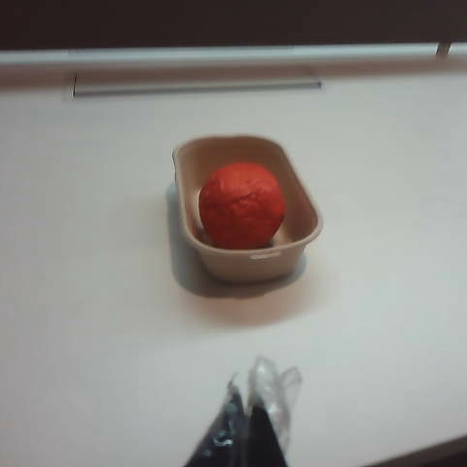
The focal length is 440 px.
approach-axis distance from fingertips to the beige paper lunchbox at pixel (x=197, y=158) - 37.3 centimeters
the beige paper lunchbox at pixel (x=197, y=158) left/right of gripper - Left
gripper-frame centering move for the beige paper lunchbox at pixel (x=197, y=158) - Left: 8.7 centimeters, down: 7.3 centimeters
